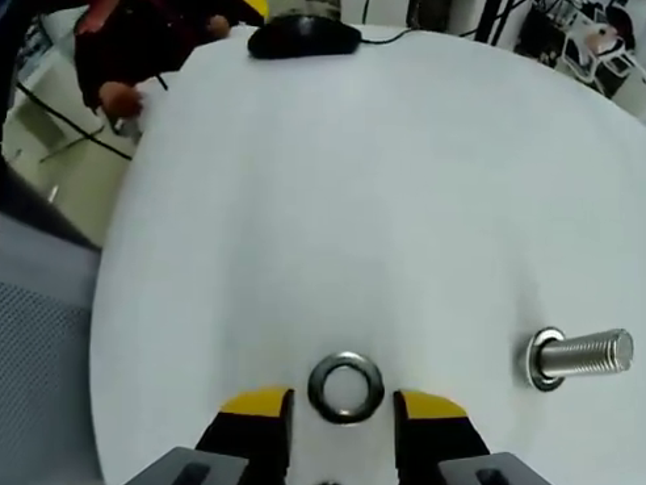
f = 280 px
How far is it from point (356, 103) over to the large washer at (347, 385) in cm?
I get 18.6cm.

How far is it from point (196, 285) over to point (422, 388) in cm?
I get 12.8cm.

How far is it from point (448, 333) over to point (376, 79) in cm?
I get 19.9cm.

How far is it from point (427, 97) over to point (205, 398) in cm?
I get 25.3cm.

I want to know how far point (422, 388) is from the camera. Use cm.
The camera is 11.3cm from point (422, 388).

